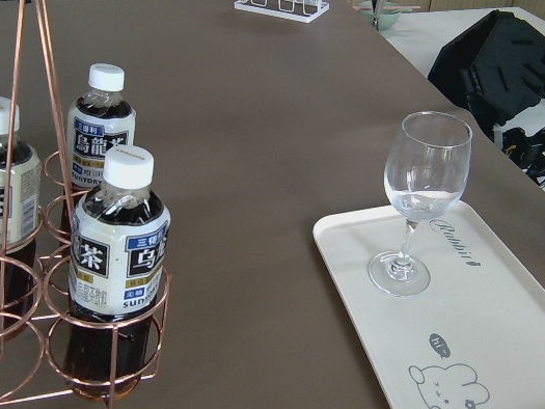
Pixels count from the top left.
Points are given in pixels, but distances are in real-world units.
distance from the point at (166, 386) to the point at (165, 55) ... 78.3 centimeters
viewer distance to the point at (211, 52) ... 105.7 centimeters
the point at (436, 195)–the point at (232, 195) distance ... 30.9 centimeters
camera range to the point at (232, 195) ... 67.5 centimeters
